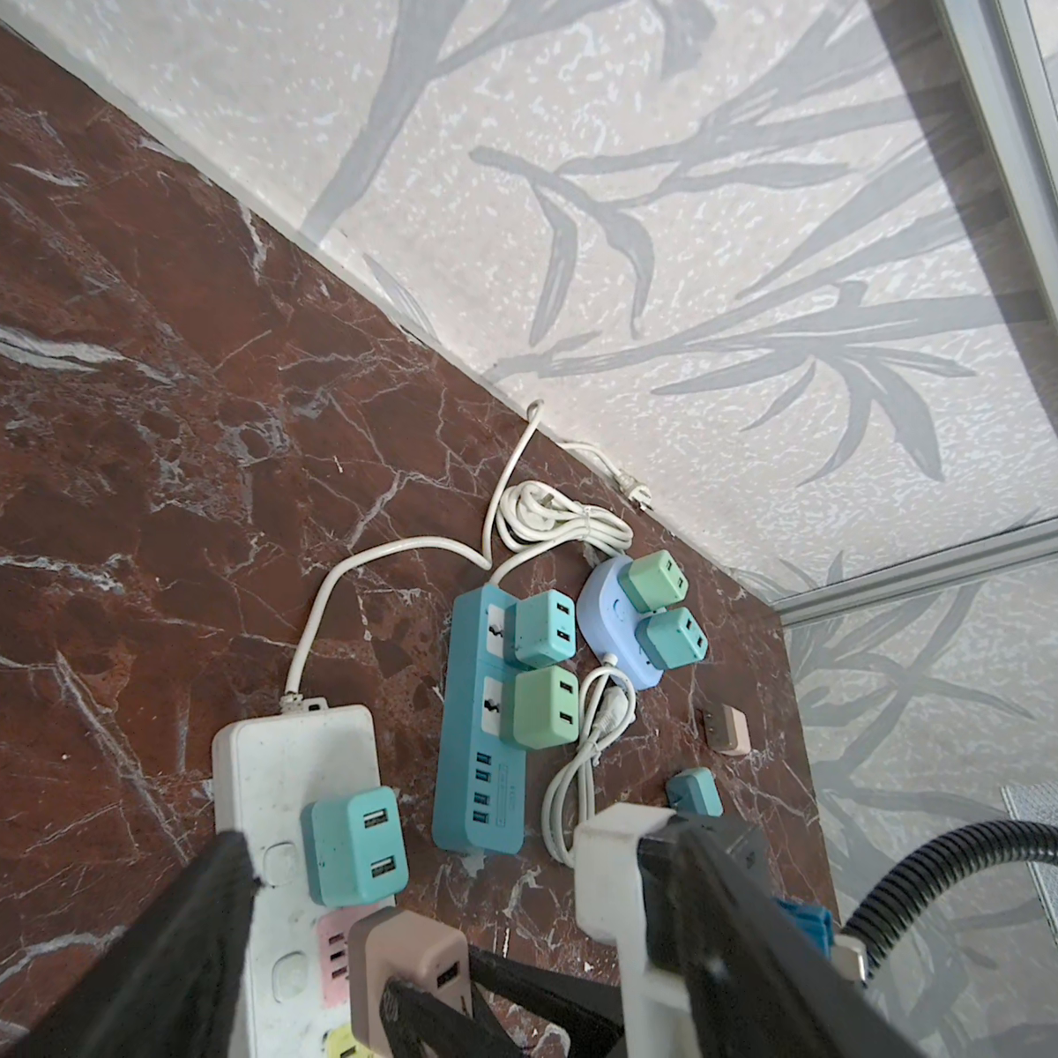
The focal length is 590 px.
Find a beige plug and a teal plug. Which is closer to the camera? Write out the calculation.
Beige plug: pixel (405, 945), depth ≈ 22.5 cm
Teal plug: pixel (352, 828), depth ≈ 25.1 cm
Comparison: 22.5 < 25.1
Closer to the camera: beige plug
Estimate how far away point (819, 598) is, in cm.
86.3
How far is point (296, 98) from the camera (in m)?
0.42
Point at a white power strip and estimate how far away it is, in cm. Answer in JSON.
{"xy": [286, 762], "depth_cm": 28.8}
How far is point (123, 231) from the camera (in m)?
0.36
